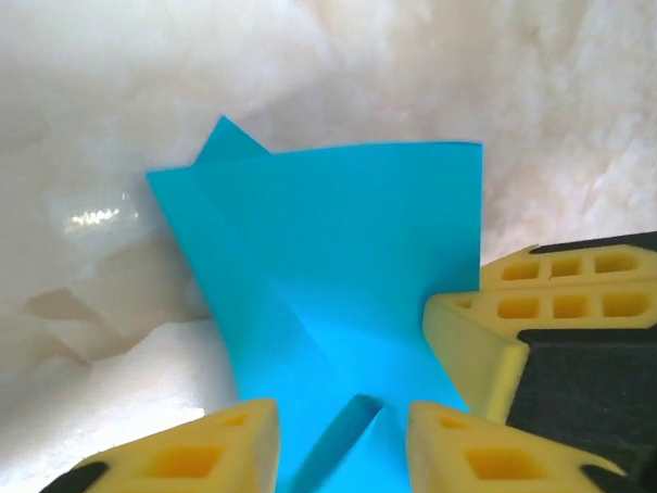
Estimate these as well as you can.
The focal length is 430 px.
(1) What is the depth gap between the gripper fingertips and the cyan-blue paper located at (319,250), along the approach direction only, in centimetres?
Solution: 4.4 centimetres
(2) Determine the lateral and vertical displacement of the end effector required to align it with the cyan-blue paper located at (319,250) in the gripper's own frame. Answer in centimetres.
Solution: left 0.7 centimetres, up 2.1 centimetres
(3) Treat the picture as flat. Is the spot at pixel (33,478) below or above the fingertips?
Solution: below
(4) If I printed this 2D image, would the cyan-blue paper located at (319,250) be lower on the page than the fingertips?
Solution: no
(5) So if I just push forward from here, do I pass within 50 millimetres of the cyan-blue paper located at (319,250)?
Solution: yes
